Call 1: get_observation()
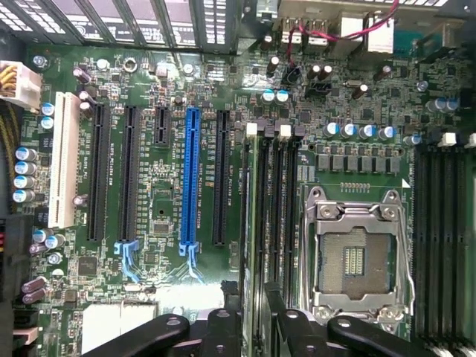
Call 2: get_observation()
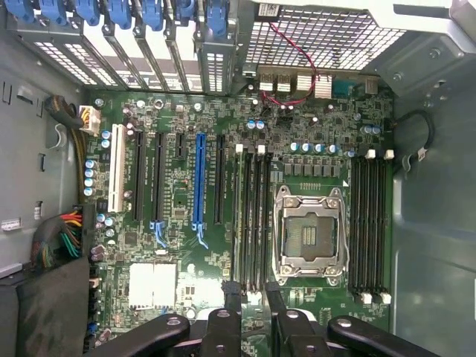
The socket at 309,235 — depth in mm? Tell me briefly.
Roughly 307 mm from the viewpoint.
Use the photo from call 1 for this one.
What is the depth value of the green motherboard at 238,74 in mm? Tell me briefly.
Looks like 208 mm.
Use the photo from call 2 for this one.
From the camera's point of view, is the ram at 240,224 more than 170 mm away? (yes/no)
Yes.
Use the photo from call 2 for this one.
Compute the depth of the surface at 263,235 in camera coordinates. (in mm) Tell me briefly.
Looks like 304 mm.
